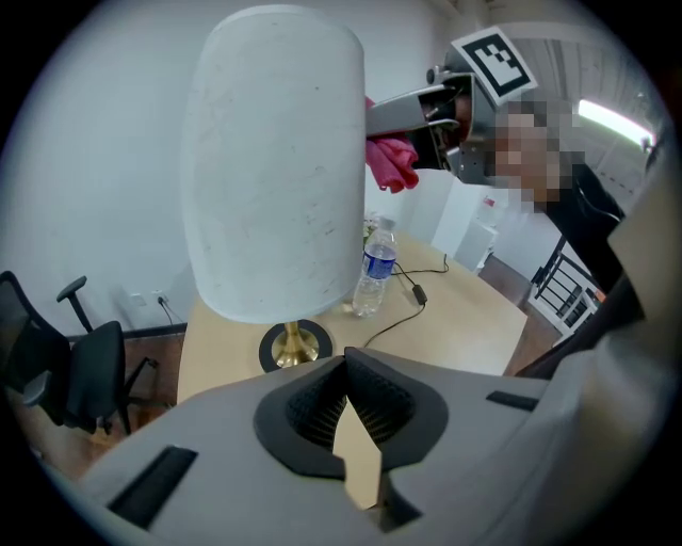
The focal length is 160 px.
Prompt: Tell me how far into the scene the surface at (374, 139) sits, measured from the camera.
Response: Somewhere near 4.9 inches.

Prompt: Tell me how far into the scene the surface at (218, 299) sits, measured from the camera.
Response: Somewhere near 3.3 inches.

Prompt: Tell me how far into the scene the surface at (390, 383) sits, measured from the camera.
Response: Somewhere near 2.6 inches.

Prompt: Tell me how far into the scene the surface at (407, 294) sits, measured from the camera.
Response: Somewhere near 17.9 inches.

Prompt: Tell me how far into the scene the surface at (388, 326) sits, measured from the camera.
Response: Somewhere near 13.9 inches.

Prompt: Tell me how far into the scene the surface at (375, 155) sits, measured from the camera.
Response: Somewhere near 4.9 inches.

